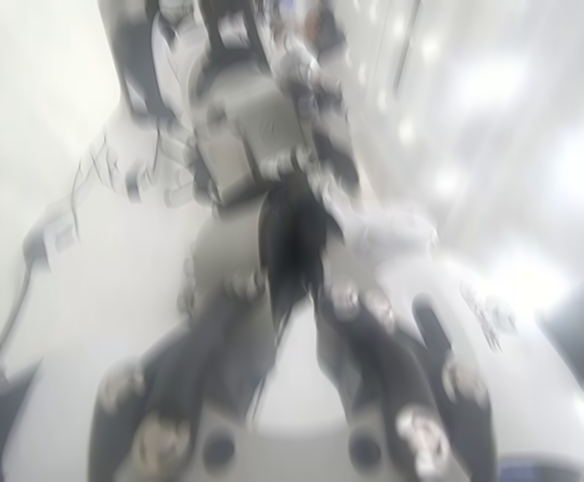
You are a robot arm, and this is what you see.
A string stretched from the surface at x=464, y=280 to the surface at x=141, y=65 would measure 243.5 cm.
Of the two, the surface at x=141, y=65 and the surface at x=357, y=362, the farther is the surface at x=141, y=65.
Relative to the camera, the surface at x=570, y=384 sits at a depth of 37.7 cm.
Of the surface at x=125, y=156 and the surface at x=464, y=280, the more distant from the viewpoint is the surface at x=125, y=156.
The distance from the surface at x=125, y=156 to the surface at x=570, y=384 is 263.0 cm.
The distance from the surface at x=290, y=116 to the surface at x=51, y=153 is 43.5 cm.
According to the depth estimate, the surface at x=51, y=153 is 46.5 cm from the camera.
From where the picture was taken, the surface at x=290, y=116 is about 18.3 cm away.
